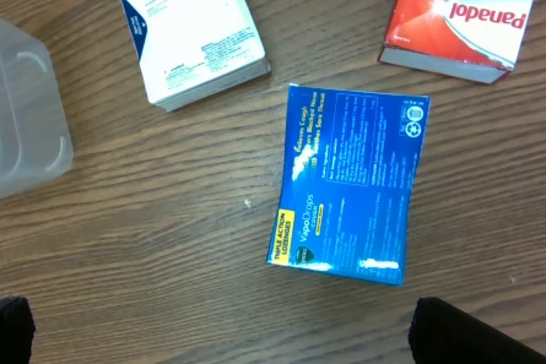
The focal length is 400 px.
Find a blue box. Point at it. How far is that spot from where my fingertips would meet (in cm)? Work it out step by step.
Where the fingertips would meet: at (215, 319), depth: about 9.5 cm
Blue box: at (355, 131), depth: about 23.3 cm
Forward = object depth - fingertip depth = 23.3 - 9.5 = 13.8 cm
Right of the fingertips: about 8.2 cm
Down from the fingertips: about -5.9 cm
Straight-line distance = sqrt(forward^2 + right^2 + down^2) = sqrt(13.8^2 + 8.2^2 + (-5.9)^2) = 17.1 cm
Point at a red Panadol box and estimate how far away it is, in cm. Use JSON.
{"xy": [460, 15], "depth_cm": 22.3}
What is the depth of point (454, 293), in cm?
24.7
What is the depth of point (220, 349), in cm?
28.1
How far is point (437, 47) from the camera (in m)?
0.23
